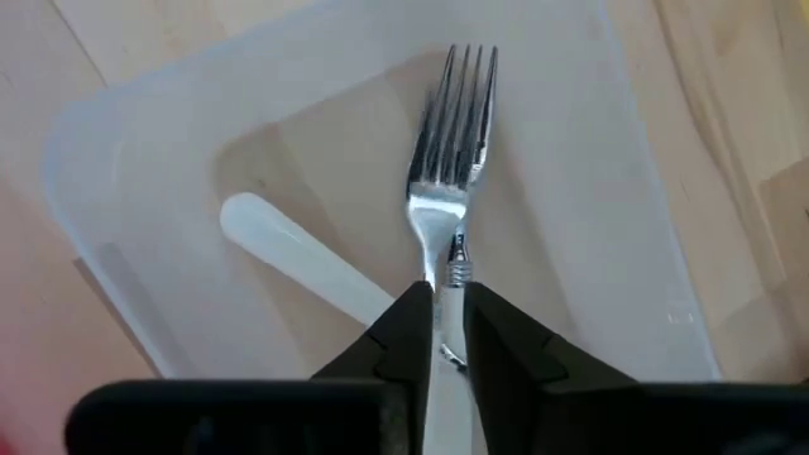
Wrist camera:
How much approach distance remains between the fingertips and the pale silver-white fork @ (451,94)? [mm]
63 mm.
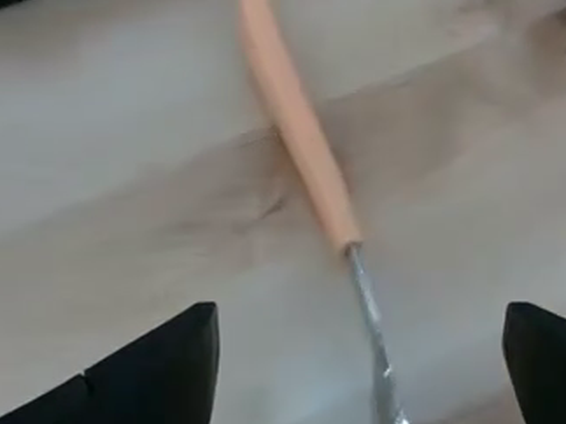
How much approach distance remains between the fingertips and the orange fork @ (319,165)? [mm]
65 mm.
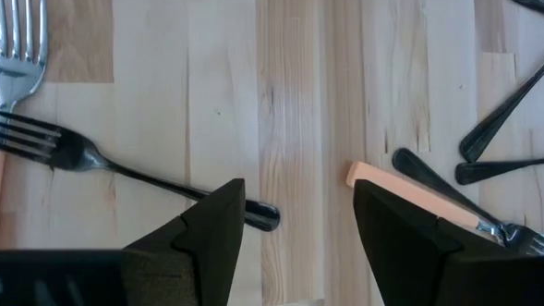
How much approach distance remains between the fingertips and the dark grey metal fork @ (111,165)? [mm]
64 mm.
